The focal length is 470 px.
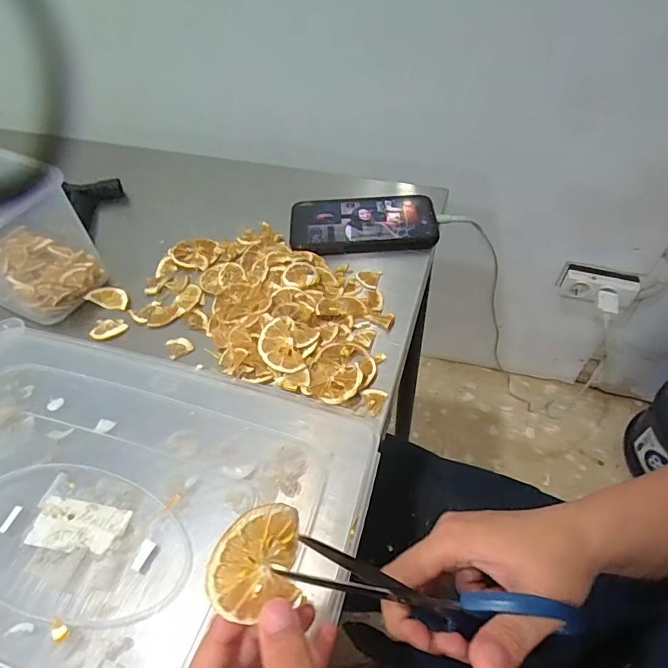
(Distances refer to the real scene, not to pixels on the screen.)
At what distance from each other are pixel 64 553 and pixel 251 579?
17.4 centimetres

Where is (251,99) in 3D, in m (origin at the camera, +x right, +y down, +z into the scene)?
(-0.174, -0.500, 1.024)

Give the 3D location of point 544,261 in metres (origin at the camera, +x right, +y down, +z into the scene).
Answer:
(0.444, -0.152, 0.978)

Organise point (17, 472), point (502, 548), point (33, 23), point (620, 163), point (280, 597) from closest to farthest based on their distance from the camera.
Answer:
point (280, 597)
point (502, 548)
point (17, 472)
point (620, 163)
point (33, 23)

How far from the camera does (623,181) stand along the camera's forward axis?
0.83 meters

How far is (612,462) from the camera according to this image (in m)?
1.06

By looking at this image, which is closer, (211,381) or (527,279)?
(211,381)

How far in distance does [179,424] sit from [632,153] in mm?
835

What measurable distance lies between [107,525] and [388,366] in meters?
0.23

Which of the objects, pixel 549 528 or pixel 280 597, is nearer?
pixel 280 597

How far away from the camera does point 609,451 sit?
1070 mm

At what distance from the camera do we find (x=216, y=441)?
0.35 m

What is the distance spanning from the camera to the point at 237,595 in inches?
7.85

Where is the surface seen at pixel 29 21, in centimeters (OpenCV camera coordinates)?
(-58.3, -60.0, 94.1)

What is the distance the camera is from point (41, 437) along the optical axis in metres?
0.36

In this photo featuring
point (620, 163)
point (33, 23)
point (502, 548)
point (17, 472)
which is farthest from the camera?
point (33, 23)

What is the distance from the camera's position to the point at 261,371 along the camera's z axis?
1.272 ft

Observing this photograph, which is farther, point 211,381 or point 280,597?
point 211,381

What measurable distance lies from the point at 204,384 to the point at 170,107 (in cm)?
92.3

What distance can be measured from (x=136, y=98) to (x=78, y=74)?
0.368ft

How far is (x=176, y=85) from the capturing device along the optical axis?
1034 mm

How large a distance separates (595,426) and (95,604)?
1138 millimetres

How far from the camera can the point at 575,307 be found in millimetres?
1002
